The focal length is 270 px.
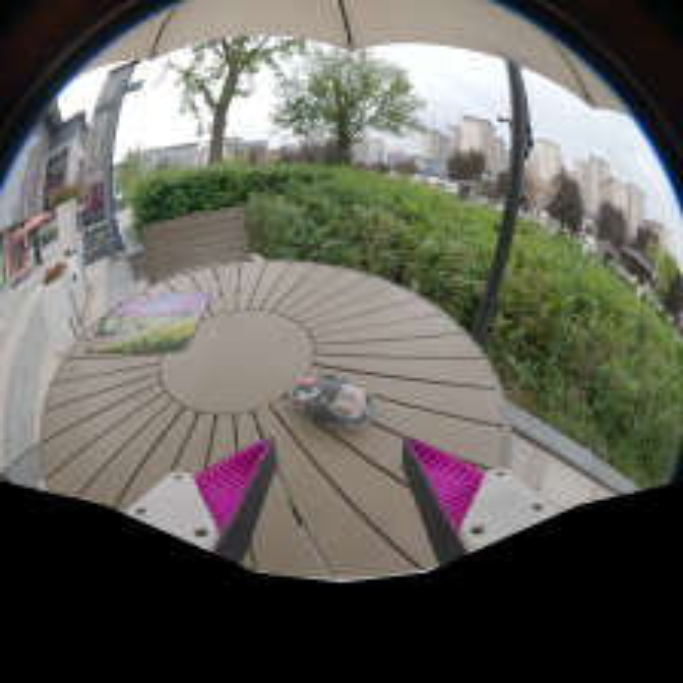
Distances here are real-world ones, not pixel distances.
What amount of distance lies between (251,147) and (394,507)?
20.448ft

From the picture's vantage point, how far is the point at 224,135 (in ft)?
11.671

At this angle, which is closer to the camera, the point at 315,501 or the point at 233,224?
the point at 315,501

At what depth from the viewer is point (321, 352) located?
0.410m

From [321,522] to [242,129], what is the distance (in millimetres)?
6256

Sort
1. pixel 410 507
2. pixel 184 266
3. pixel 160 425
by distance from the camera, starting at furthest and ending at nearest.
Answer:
pixel 184 266
pixel 160 425
pixel 410 507

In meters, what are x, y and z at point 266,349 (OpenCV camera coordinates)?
(-0.117, 0.014, 0.407)

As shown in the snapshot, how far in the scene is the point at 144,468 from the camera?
207mm

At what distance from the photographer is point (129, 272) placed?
8.483 ft

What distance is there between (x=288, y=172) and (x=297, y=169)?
6.31 inches

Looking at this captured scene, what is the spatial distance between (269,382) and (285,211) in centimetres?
250.7

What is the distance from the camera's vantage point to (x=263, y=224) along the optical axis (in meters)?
2.573

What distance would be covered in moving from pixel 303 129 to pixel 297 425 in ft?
21.351

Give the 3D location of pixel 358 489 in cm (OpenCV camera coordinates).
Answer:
(1.6, 14.7, 23.4)

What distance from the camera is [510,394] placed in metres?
1.422

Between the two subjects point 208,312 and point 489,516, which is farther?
point 208,312

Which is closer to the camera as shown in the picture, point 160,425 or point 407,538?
point 407,538

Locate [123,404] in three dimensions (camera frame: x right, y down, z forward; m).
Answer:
(-0.307, 0.089, 0.269)

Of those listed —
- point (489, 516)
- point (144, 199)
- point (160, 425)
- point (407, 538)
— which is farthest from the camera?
point (144, 199)

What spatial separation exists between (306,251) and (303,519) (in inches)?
101.34

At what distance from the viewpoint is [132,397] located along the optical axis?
0.283 m

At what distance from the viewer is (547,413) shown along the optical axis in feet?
4.175

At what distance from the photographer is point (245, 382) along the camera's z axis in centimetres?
34.2
